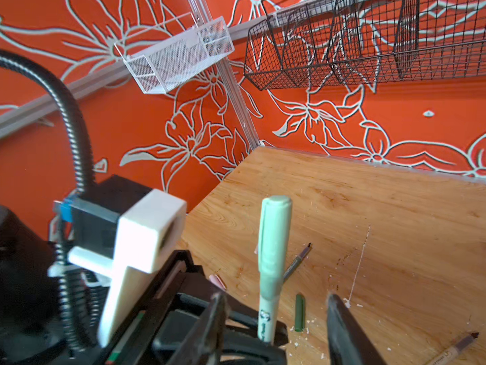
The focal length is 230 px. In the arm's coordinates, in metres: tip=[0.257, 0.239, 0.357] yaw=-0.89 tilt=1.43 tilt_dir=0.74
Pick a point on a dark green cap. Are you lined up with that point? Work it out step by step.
Dark green cap: at (299, 312)
Spot straight below the gripper: below the image
Error right in the image ≈ -0.067 m
Error up in the image ≈ 0.154 m
Image right, in the arm's axes = (cos(yaw), sin(yaw)) = (cos(-0.89), sin(-0.89)) = (0.629, -0.777)
Image up, in the arm's axes = (-sin(yaw), cos(yaw)) = (0.777, 0.629)
Move = error right · image right + error up · image up = -0.067 · (0.629, -0.777) + 0.154 · (0.777, 0.629) = (0.078, 0.149) m
Target = tip + move = (0.257, 0.239) + (0.078, 0.149) = (0.335, 0.388) m
Length of the move = √(0.078² + 0.149²) = 0.168 m
Lined up (within 0.02 m)? 0.168 ≥ 0.02, so no
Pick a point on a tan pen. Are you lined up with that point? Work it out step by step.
Tan pen: at (445, 356)
Spot straight below the gripper: below the image
Error right in the image ≈ 0.132 m
Error up in the image ≈ 0.071 m
Image right, in the arm's axes = (cos(yaw), sin(yaw)) = (cos(-0.89), sin(-0.89)) = (0.629, -0.777)
Image up, in the arm's axes = (-sin(yaw), cos(yaw)) = (0.777, 0.629)
Move = error right · image right + error up · image up = 0.132 · (0.629, -0.777) + 0.071 · (0.777, 0.629) = (0.138, -0.058) m
Target = tip + move = (0.257, 0.239) + (0.138, -0.058) = (0.395, 0.181) m
Length of the move = √(0.138² + (-0.058)²) = 0.150 m
Lined up (within 0.02 m)? 0.150 ≥ 0.02, so no
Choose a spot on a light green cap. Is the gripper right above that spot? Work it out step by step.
Light green cap: at (275, 227)
Spot straight below the gripper: below the image
Error right in the image ≈ 0.006 m
Error up in the image ≈ 0.026 m
Image right, in the arm's axes = (cos(yaw), sin(yaw)) = (cos(-0.89), sin(-0.89)) = (0.629, -0.777)
Image up, in the arm's axes = (-sin(yaw), cos(yaw)) = (0.777, 0.629)
Move = error right · image right + error up · image up = 0.006 · (0.629, -0.777) + 0.026 · (0.777, 0.629) = (0.024, 0.012) m
Target = tip + move = (0.257, 0.239) + (0.024, 0.012) = (0.281, 0.251) m
Length of the move = √(0.024² + 0.012²) = 0.027 m
Lined up (within 0.02 m)? 0.027 ≥ 0.02, so no
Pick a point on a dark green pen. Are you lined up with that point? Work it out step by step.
Dark green pen: at (297, 262)
Spot straight below the gripper: below the image
Error right in the image ≈ -0.063 m
Error up in the image ≈ 0.252 m
Image right, in the arm's axes = (cos(yaw), sin(yaw)) = (cos(-0.89), sin(-0.89)) = (0.629, -0.777)
Image up, in the arm's axes = (-sin(yaw), cos(yaw)) = (0.777, 0.629)
Move = error right · image right + error up · image up = -0.063 · (0.629, -0.777) + 0.252 · (0.777, 0.629) = (0.156, 0.207) m
Target = tip + move = (0.257, 0.239) + (0.156, 0.207) = (0.413, 0.446) m
Length of the move = √(0.156² + 0.207²) = 0.259 m
Lined up (within 0.02 m)? 0.259 ≥ 0.02, so no
